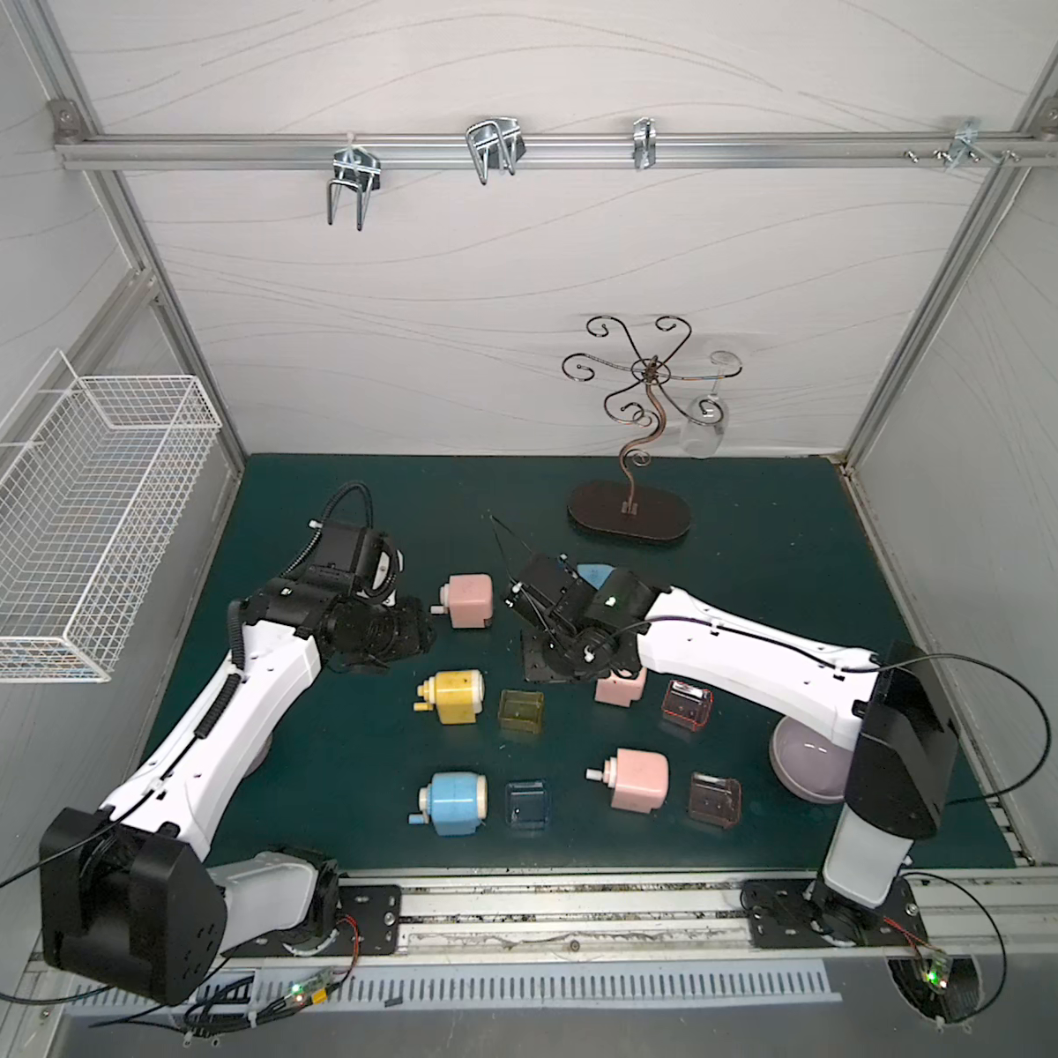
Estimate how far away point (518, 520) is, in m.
1.149
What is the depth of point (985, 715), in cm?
94.0
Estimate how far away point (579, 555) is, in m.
1.111
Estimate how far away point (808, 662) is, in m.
0.493
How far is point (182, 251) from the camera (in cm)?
94.7
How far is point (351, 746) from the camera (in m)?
0.879
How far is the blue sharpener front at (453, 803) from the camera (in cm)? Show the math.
Real size ≈ 8.4 cm
Opposite edges: (418, 803), (488, 803)
Size in pixels = 488 − 418 = 70 px
Focal length ≈ 640 px
Depth = focal length × real size ÷ size in pixels = 640 × 8.4 ÷ 70 = 76.8 cm
